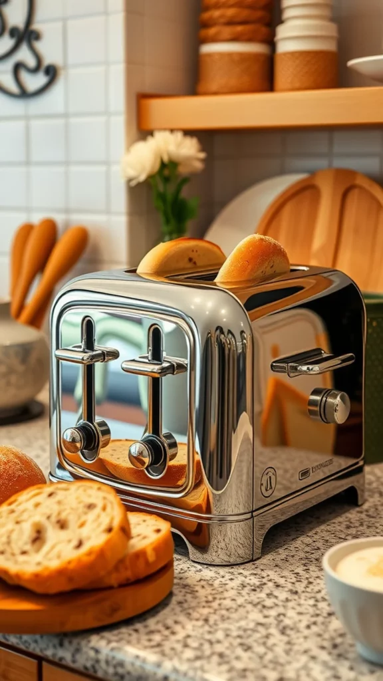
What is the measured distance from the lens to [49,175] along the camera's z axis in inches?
64.9

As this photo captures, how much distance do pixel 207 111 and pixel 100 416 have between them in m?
0.65

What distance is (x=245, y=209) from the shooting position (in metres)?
1.61

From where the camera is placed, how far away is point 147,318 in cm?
93

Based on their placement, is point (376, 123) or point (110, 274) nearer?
point (110, 274)

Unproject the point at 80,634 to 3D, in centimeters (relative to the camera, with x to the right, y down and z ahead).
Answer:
(-10, 26, 79)

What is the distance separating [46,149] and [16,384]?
0.46 m

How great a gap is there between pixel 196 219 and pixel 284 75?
35 centimetres

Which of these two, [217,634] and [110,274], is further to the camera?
[110,274]

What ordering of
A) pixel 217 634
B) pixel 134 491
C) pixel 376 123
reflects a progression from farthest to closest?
pixel 376 123, pixel 134 491, pixel 217 634

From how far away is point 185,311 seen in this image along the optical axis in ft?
2.93

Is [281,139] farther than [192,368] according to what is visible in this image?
Yes

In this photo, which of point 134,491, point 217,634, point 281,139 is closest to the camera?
point 217,634

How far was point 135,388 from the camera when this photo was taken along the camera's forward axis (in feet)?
3.18

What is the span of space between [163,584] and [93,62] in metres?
0.99

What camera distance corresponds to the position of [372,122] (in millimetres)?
1303

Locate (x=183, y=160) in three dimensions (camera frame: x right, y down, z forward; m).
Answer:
(-0.01, -0.29, 1.48)

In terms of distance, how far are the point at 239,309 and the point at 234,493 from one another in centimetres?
18

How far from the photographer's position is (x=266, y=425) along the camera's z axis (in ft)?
3.06

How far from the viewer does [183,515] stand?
3.06 ft

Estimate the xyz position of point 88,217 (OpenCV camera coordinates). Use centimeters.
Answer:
(-18, -22, 161)

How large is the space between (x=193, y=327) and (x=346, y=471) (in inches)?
12.1

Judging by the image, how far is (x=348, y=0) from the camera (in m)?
1.49
